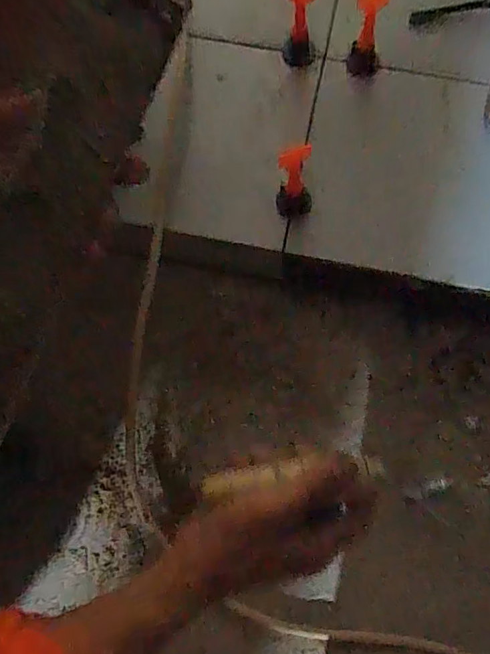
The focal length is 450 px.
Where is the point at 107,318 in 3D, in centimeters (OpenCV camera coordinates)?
(-13.8, -0.2, 48.1)

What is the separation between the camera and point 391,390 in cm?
47.6

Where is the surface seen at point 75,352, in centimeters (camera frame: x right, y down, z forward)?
(-17.3, 3.3, 48.7)

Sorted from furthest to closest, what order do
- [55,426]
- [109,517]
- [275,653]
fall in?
[55,426], [109,517], [275,653]

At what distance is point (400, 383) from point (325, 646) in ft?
0.902

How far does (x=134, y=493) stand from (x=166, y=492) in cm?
3.2

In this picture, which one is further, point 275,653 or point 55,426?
point 55,426

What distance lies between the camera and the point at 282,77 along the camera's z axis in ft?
1.662

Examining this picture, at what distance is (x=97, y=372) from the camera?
49.8 cm

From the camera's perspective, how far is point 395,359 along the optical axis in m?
0.476

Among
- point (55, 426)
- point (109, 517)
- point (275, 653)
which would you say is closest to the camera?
point (275, 653)

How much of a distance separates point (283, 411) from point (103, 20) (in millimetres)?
346

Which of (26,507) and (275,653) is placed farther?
(26,507)

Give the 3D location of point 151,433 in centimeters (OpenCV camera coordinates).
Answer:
(-9.8, 11.8, 47.7)

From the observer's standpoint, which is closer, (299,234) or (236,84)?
(299,234)

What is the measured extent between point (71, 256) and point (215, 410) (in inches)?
8.03

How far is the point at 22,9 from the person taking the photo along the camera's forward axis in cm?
30.2

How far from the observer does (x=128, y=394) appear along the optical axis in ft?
1.596

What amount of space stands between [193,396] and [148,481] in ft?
0.326

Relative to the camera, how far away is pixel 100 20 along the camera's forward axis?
303 millimetres

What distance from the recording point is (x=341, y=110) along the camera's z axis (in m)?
0.495

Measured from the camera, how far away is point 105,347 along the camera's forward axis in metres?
0.492

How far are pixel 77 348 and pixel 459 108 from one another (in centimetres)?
46.2
